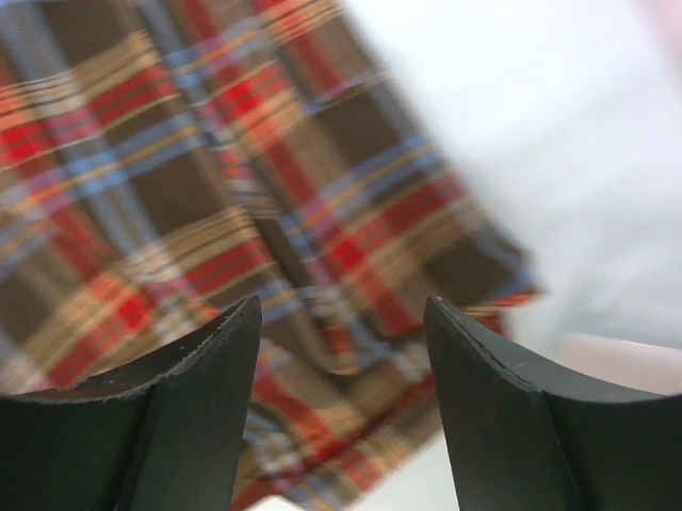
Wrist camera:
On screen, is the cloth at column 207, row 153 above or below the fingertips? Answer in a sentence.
The cloth at column 207, row 153 appears above the fingertips in the shot.
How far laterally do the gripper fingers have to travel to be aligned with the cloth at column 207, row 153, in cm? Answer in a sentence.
The off-center distance of the cloth at column 207, row 153 from the gripper centerline is 8.5 cm left.
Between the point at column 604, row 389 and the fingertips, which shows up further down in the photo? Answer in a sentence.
The point at column 604, row 389 is further down in the photo.
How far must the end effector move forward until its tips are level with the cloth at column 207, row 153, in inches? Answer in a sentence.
The gripper's remaining advance to be level with the cloth at column 207, row 153 is 5.5 in.
